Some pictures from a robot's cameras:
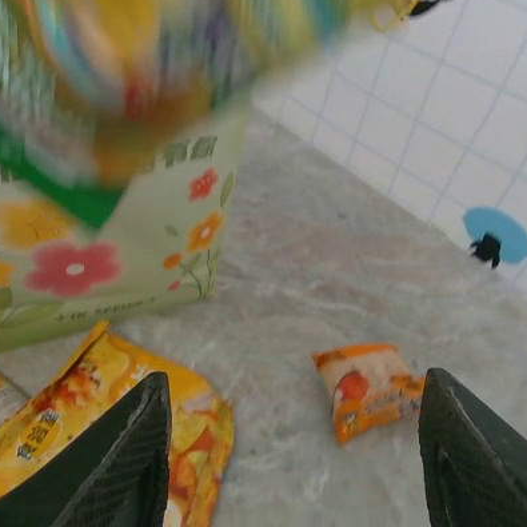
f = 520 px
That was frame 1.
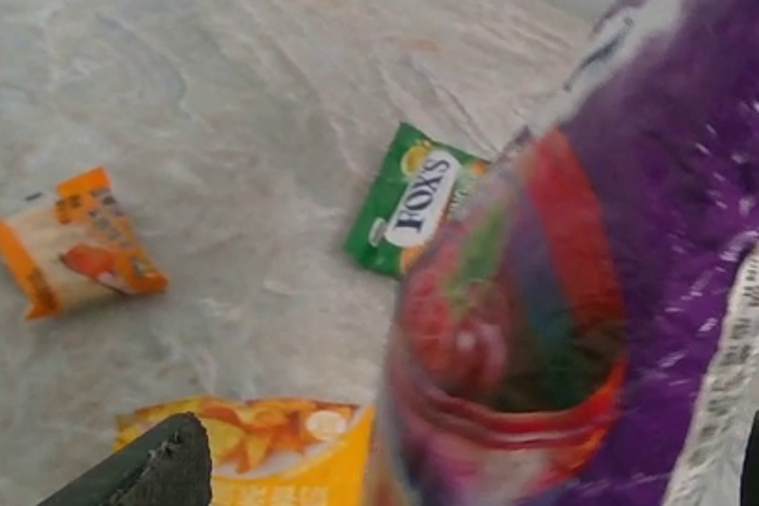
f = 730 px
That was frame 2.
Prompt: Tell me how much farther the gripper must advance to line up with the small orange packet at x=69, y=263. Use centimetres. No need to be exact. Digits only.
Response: 28

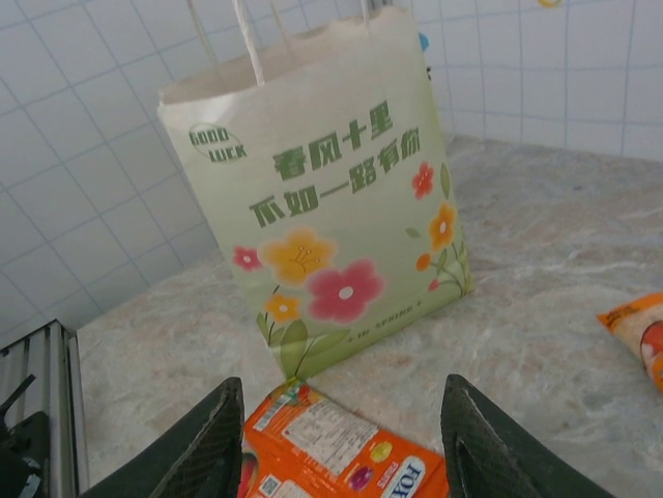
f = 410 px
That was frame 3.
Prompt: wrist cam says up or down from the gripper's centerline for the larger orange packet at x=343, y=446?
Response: down

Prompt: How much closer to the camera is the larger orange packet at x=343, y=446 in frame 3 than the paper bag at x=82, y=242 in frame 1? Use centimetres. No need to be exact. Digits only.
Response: 5

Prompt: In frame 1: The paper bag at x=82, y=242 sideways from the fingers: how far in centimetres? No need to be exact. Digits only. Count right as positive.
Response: -14

